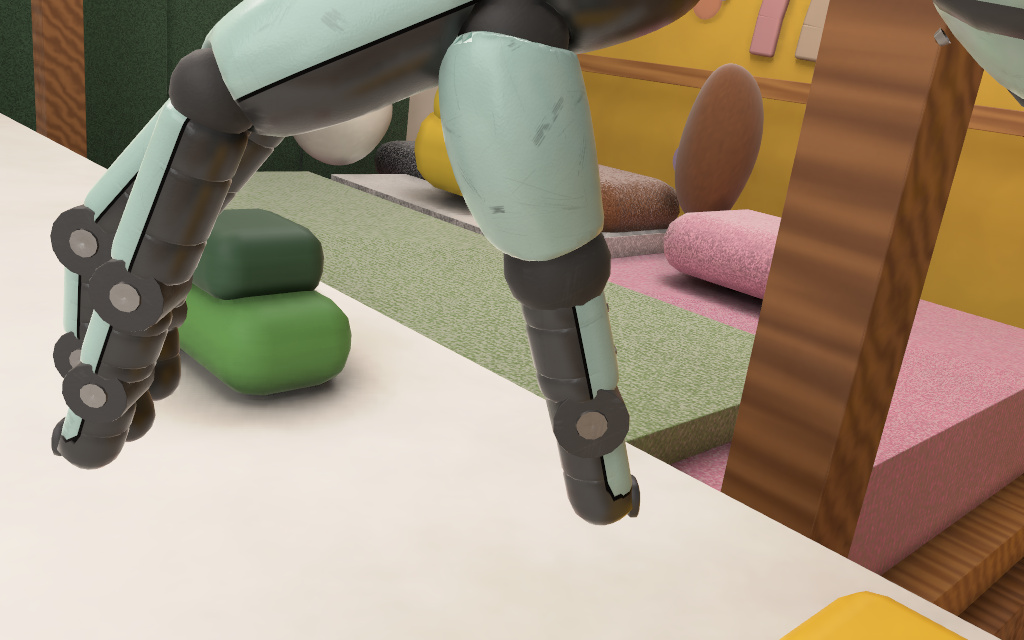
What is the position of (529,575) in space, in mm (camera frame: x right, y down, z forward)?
(8, 117, 394)

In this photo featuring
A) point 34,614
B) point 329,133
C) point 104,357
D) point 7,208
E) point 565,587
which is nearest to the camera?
point 104,357

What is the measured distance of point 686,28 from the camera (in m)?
2.537

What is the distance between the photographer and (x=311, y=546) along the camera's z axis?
395 millimetres

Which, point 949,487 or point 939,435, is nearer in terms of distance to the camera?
point 939,435

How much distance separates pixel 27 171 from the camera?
1097 mm

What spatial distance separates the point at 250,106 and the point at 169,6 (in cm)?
229.6

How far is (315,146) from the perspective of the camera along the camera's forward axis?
221.3 cm

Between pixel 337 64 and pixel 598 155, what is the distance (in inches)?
108.26

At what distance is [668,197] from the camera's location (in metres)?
2.014

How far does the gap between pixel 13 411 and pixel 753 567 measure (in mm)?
409

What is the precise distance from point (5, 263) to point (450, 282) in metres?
0.718

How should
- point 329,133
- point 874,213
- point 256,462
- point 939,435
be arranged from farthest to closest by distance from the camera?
point 329,133 > point 939,435 > point 874,213 > point 256,462

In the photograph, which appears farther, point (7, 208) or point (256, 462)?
point (7, 208)

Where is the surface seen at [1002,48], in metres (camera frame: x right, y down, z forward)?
(0.131, -0.073, 0.231)

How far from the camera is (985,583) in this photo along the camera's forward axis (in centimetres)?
129.8

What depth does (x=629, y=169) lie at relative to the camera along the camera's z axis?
275.4 centimetres

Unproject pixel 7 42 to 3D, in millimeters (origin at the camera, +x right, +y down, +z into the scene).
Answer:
(-1144, -629, 1953)

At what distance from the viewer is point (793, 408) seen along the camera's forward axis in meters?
0.625

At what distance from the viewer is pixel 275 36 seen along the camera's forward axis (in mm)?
155

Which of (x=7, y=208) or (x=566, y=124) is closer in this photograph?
(x=566, y=124)

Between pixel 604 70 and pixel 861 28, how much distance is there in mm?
2097

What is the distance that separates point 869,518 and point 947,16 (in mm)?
939
